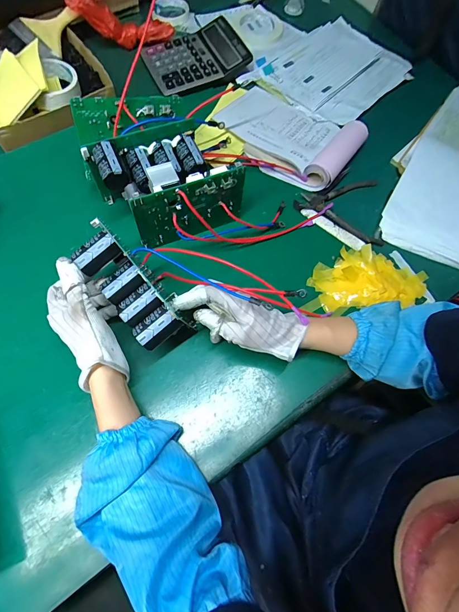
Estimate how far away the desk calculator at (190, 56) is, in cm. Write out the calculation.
Edge pixels: (152, 79), (242, 42)
Actual span across the line of sight ≈ 19.4 cm
Apparent span = √((242 - 152)² + (79 - 42)²) = 97 px
Focal length ≈ 320 px
Distance = focal length · actual span / apparent span = 320 · 19.4 / 97 = 64.0 cm
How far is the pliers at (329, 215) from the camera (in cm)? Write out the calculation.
Edge pixels: (294, 202), (382, 244)
Actual span across the line of sight ≈ 16.0 cm
Apparent span = √((382 - 294)² + (244 - 202)²) = 98 px
Distance = focal length · actual span / apparent span = 320 · 16.0 / 98 = 52.2 cm
